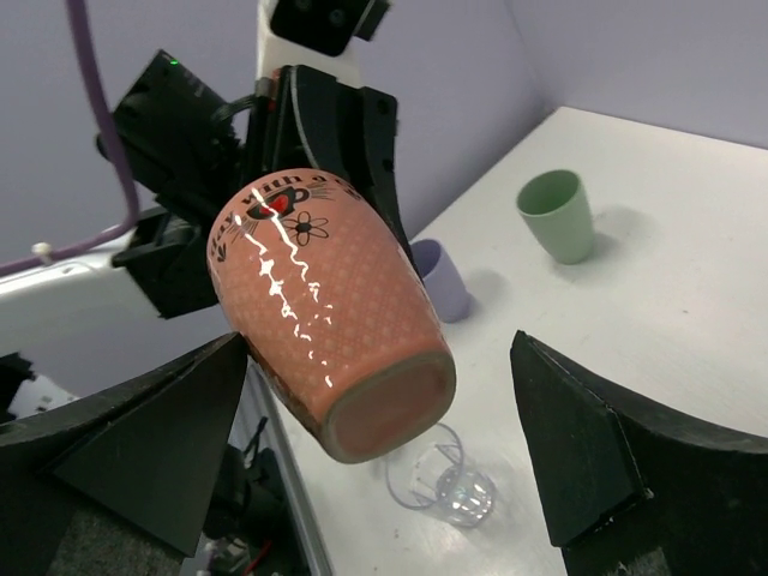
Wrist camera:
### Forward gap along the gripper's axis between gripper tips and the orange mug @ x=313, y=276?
9 millimeters ahead.

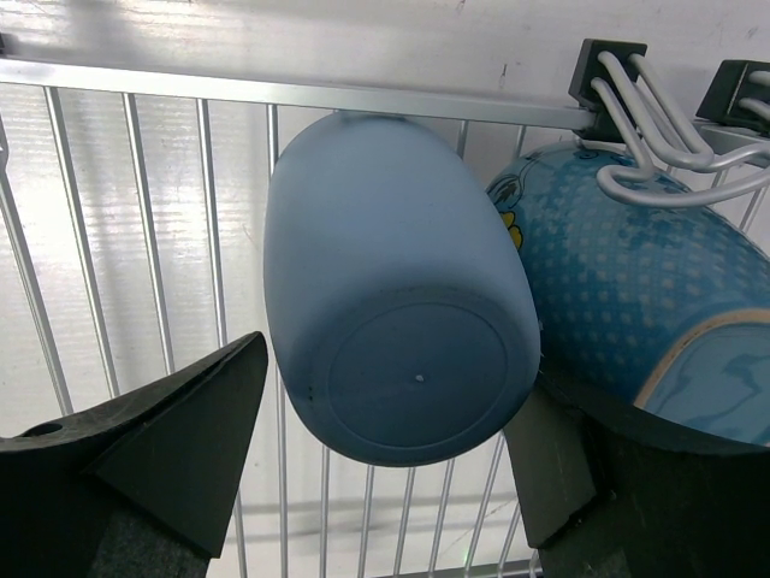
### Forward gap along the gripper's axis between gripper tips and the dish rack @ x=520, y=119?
62 millimeters ahead.

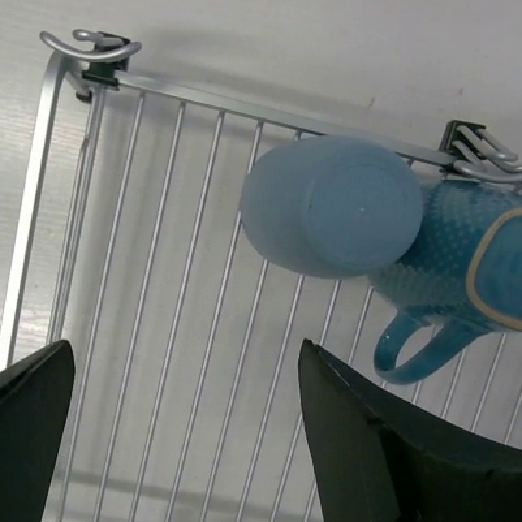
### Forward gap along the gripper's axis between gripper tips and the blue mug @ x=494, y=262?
67 millimeters ahead.

